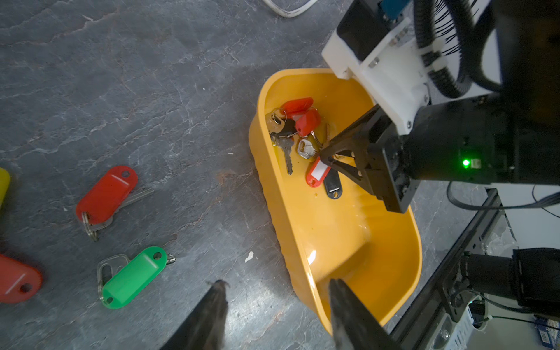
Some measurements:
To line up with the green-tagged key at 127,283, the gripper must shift left.
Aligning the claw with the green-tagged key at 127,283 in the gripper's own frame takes 11.8cm left and 5.1cm down.
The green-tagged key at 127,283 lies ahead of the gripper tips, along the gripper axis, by 3.9cm.
